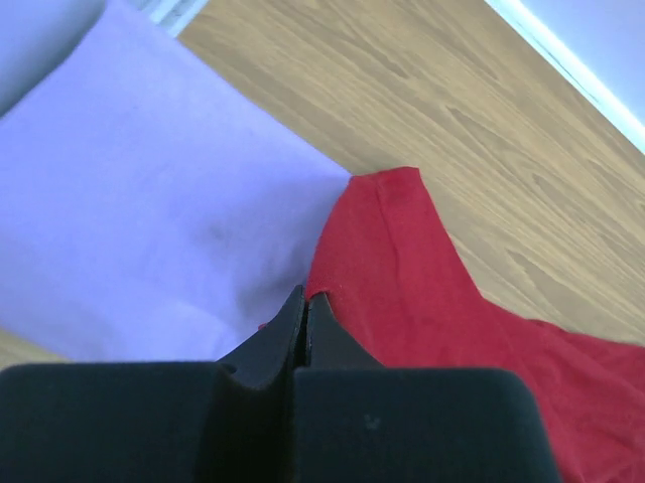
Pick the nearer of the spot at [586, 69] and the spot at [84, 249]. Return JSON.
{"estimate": "spot at [84, 249]"}
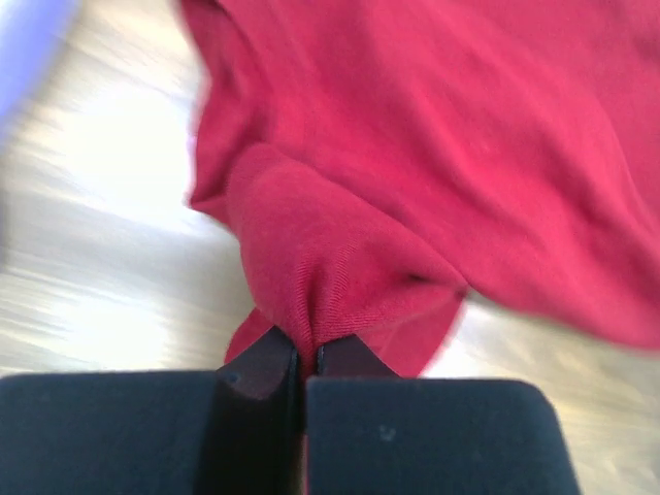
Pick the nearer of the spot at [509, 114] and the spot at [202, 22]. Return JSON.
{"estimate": "spot at [202, 22]"}
